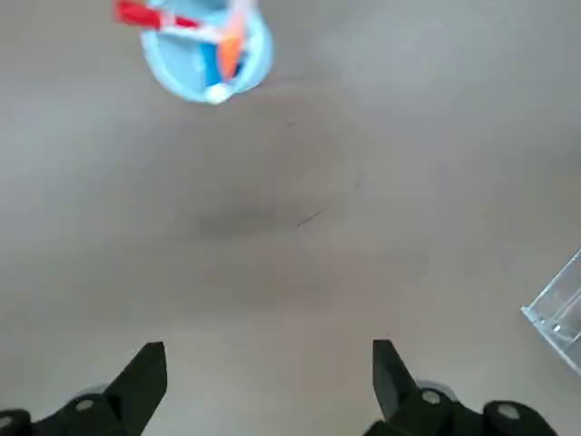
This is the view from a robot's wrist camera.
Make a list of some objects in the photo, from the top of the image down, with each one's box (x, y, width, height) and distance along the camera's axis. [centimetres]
1. light blue cup: [141, 0, 132, 103], 30.0 cm
2. orange marker: [218, 0, 35, 81], 28.1 cm
3. red and white marker: [115, 0, 107, 44], 23.9 cm
4. blue marker: [199, 43, 34, 61], 28.7 cm

